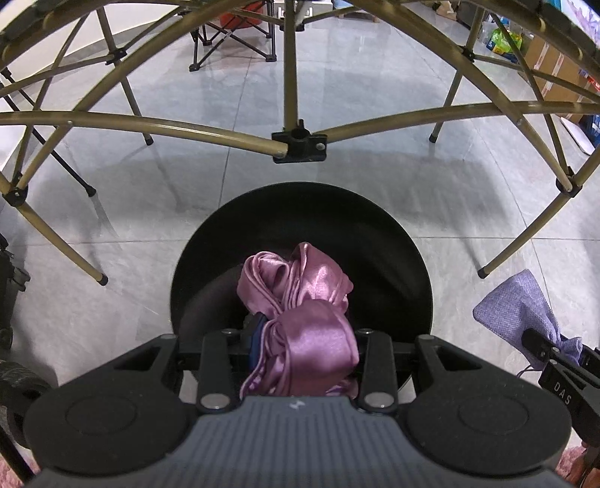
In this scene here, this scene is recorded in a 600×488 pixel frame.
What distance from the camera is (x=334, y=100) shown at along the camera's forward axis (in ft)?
2.561

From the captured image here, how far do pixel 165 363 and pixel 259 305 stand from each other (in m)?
0.077

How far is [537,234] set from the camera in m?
0.583

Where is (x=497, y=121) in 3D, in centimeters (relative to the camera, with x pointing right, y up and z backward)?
(80.2, 52.4, -82.6)

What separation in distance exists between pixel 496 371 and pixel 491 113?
239 mm

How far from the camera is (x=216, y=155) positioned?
0.656 meters

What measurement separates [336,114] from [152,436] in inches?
33.00

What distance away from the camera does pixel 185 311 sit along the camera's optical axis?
0.717ft

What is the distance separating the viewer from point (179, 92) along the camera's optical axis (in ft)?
2.664

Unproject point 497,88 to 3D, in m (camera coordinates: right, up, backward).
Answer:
(0.160, 0.131, -0.155)

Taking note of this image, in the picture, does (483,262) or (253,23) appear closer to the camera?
(483,262)

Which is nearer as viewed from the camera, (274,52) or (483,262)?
(483,262)

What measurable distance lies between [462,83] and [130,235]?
140.2 centimetres

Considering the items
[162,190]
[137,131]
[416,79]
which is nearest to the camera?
[137,131]

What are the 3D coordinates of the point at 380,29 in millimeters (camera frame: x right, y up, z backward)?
(484, 1309, -1218)

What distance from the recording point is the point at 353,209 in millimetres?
271

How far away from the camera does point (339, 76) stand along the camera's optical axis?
863 mm

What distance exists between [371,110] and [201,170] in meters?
0.534

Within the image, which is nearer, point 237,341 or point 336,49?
point 237,341

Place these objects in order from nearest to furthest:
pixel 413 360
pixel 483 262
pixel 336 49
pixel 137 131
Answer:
pixel 413 360 → pixel 137 131 → pixel 483 262 → pixel 336 49

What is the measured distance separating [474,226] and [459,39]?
193.3 centimetres

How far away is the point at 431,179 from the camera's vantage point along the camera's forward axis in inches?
25.21

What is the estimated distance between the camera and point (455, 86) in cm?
53.0
